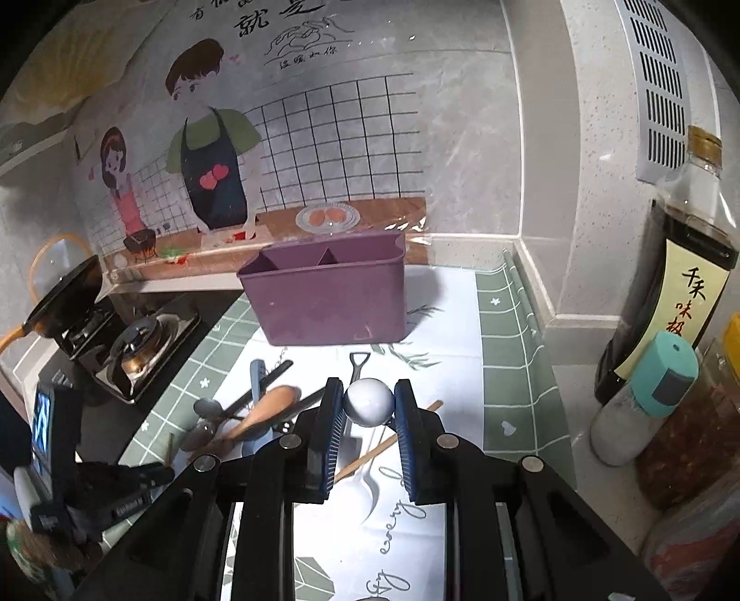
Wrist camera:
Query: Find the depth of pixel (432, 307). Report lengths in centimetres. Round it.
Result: About 37 centimetres.
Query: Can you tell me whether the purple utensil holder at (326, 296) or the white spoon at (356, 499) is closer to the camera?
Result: The white spoon sits closer.
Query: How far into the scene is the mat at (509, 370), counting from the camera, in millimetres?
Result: The camera is 267 millimetres from the mat at (509, 370).
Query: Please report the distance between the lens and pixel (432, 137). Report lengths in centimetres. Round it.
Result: Looks like 34 centimetres.
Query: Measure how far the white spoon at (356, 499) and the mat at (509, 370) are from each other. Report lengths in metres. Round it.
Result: About 0.19 metres.
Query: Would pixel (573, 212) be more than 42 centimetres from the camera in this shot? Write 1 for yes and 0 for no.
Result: 0
